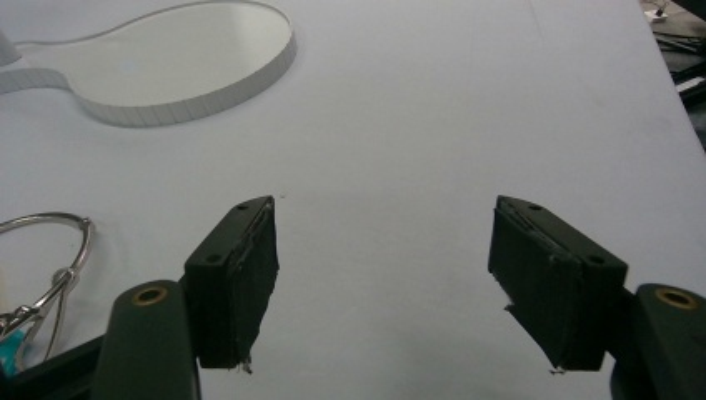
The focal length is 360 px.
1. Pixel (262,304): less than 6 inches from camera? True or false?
true
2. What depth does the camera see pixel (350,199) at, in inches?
7.3 inches
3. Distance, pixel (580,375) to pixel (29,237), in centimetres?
25.5 centimetres
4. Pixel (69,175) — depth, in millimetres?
211 millimetres
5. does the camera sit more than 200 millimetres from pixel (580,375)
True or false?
false
